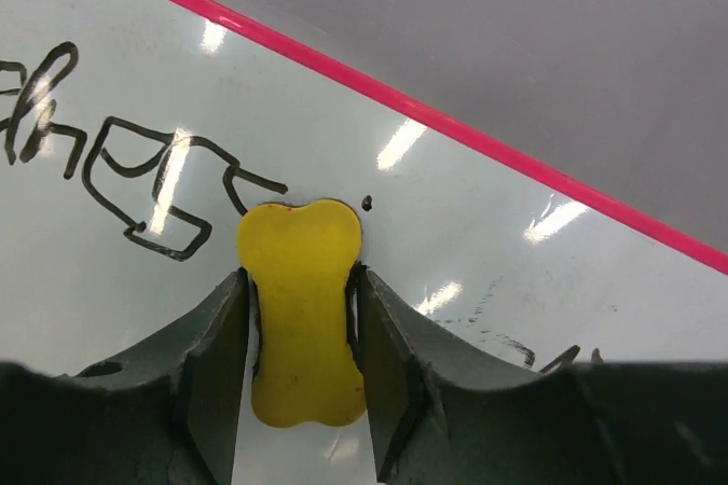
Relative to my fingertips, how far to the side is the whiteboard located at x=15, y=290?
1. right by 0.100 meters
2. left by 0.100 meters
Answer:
2
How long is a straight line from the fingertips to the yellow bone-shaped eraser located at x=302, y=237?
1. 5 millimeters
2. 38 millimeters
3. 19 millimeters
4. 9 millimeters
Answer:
3
